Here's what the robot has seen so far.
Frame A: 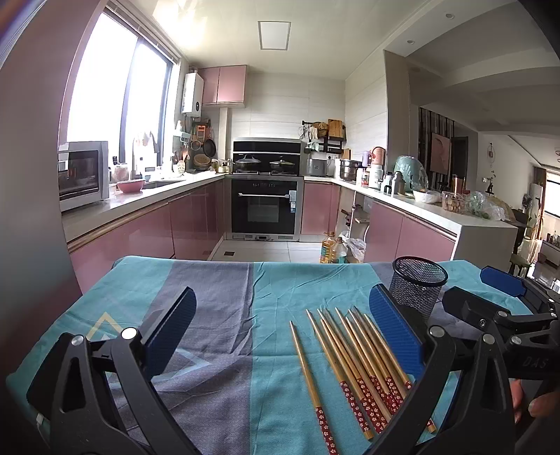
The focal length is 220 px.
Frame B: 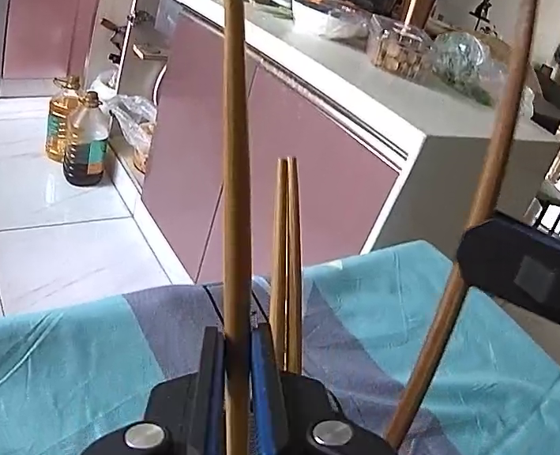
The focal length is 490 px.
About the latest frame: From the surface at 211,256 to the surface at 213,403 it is 111 cm.
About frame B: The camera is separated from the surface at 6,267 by 124 cm.
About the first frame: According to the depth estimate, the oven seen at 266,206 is 246 cm from the camera.
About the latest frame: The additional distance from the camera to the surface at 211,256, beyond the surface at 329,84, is 41 cm.
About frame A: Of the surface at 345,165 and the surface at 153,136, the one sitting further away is the surface at 345,165.
